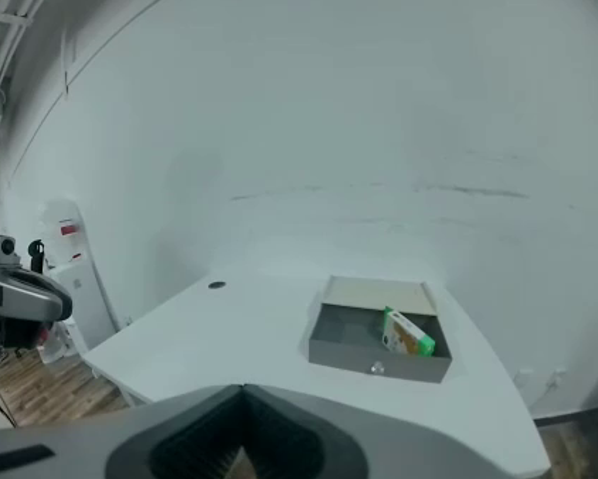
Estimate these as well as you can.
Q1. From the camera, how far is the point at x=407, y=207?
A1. 63.8 cm

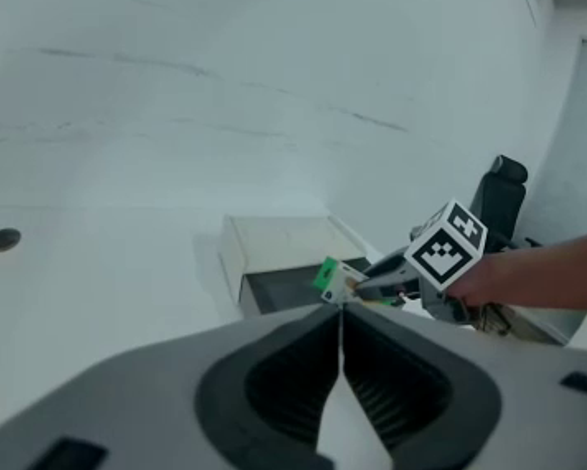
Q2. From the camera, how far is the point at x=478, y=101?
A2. 86.3 cm

